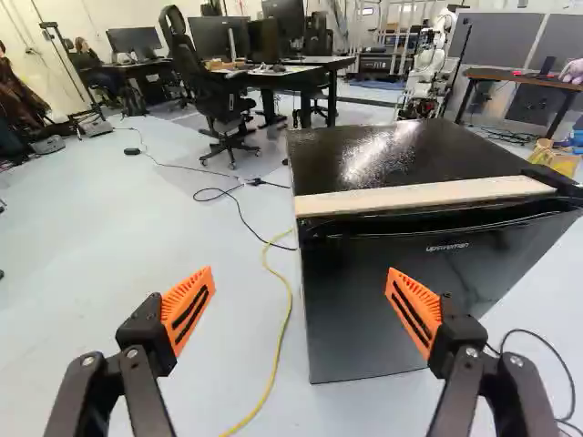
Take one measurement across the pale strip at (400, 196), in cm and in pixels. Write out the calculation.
Physical size ≈ 41.6 cm
Endpoints: (295, 207), (543, 183)
Apparent size = √((543 − 295)² + (207 − 183)²) = 249 px
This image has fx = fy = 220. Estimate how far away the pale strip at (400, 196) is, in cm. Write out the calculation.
Depth = focal length × physical size / apparent size = 220 × 41.6 / 249 = 36.8 cm
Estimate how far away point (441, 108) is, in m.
2.69
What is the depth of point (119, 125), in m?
3.66
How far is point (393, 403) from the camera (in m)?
0.76
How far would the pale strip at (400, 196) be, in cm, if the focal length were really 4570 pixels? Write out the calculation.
Depth = focal length × physical size / apparent size = 4570 × 41.6 / 249 = 763.5 cm
